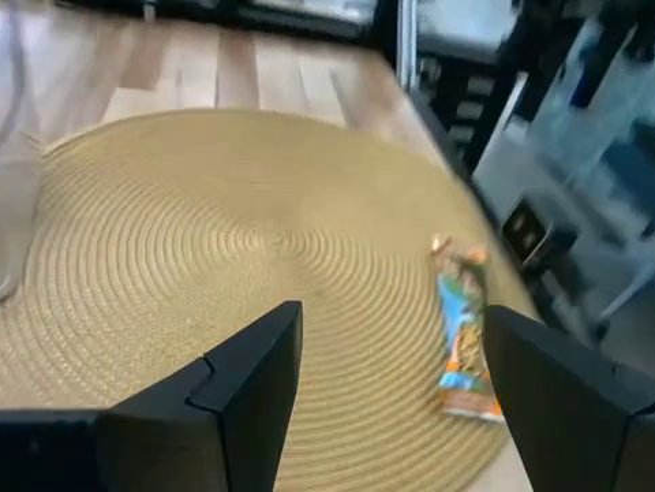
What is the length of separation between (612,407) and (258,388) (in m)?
0.053

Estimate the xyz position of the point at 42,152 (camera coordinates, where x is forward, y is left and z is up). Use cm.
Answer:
(36.0, 22.0, 7.3)

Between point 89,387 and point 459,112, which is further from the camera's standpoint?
point 459,112

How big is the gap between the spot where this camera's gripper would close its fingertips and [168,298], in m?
0.211

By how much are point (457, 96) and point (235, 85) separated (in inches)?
15.48

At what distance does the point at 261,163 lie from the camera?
417 millimetres

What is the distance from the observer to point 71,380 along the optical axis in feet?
0.764

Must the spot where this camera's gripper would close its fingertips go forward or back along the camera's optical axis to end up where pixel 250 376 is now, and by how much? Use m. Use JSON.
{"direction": "back", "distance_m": 0.039}

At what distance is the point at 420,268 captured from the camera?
1.161ft

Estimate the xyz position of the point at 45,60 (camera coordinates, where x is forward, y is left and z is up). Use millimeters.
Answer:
(468, 284, 187)

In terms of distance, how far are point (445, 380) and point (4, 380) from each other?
23.5 centimetres

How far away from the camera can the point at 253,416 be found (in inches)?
2.76

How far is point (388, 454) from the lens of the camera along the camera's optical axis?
0.772ft

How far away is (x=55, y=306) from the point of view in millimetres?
263

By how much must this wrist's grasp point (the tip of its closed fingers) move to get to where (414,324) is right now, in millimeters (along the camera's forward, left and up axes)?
(200, -43, -36)

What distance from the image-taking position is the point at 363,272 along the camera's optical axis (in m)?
0.338

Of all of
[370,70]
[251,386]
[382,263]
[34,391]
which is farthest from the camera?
[370,70]

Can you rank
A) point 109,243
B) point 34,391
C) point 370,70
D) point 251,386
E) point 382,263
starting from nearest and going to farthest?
1. point 251,386
2. point 34,391
3. point 109,243
4. point 382,263
5. point 370,70

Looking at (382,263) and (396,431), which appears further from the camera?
(382,263)

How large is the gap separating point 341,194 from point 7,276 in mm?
251

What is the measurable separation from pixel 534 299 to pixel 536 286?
11 mm

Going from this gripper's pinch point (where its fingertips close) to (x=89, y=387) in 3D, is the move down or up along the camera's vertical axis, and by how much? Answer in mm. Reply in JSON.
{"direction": "down", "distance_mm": 52}

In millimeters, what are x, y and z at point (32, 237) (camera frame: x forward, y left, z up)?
(296, 188, 6)

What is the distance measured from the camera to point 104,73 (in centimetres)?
47.7

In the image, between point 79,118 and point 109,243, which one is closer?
point 109,243

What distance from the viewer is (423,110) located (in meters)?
0.588

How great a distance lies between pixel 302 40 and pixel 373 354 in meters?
0.553
